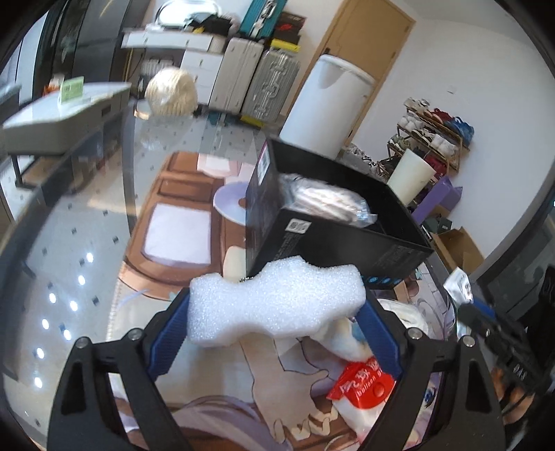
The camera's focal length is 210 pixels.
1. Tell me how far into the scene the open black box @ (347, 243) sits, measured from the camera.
About 14.6 centimetres from the camera.
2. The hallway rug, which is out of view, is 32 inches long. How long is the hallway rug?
The hallway rug is 32 inches long.
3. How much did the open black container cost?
I can't tell from the photo.
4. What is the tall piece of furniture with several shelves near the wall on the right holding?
Shoes
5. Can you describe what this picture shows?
A clear, rounded plastic-looking object is held up close between dark gripper parts, above a patterned surface with an open black box and some packets, in a room with suitcases, a shoe rack and a wooden door.
